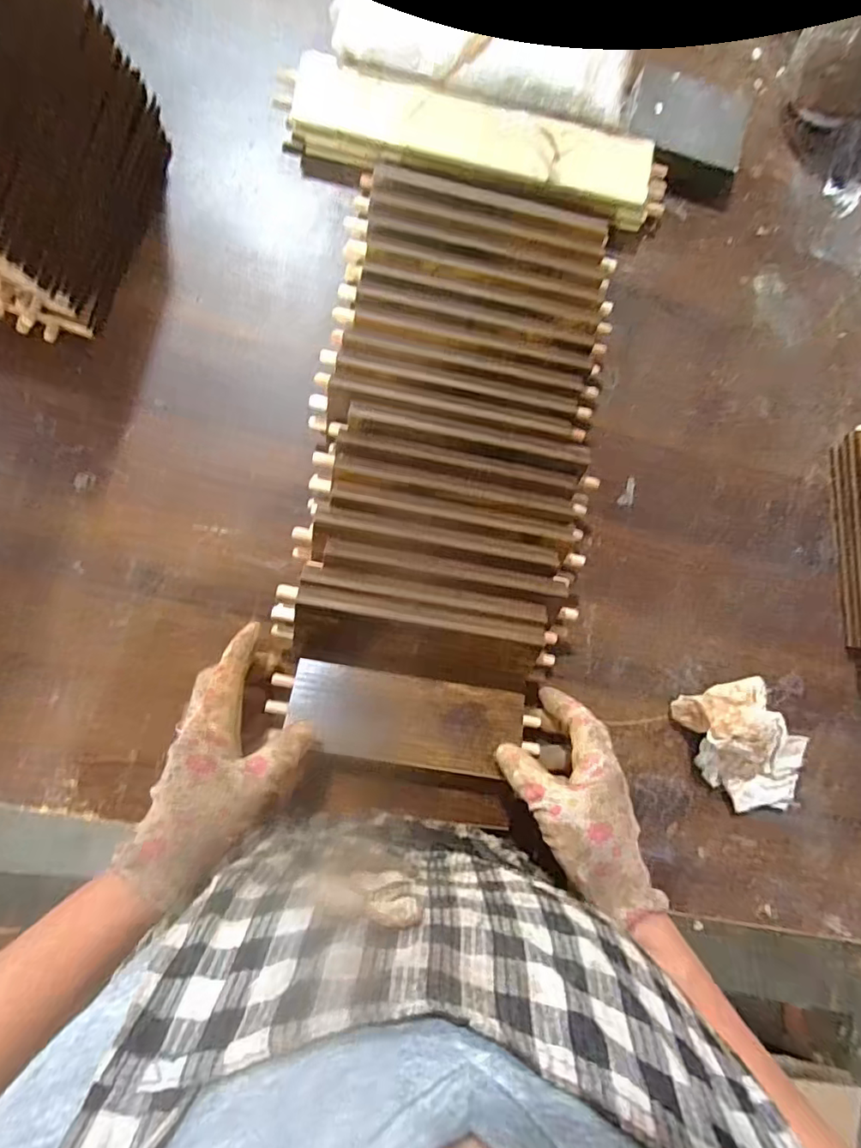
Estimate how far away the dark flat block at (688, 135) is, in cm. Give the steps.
Edge pixels: (628, 119), (741, 156)
Physical size ≈ 10.3 cm
Size in the image = sqrt((741 - 628)^2 + (156 - 119)^2) = 119 px
Focal length ≈ 540 px
Depth = focal length * physical size / size in the image = 540 * 10.3 / 119 = 46.7 cm
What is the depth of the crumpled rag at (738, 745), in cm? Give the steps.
Edge pixels: (696, 694), (786, 810)
Physical size ≈ 11.9 cm
Size in the image = sqrt((786 - 696)^2 + (810 - 694)^2) = 147 px
Depth = focal length * physical size / size in the image = 540 * 11.9 / 147 = 43.7 cm
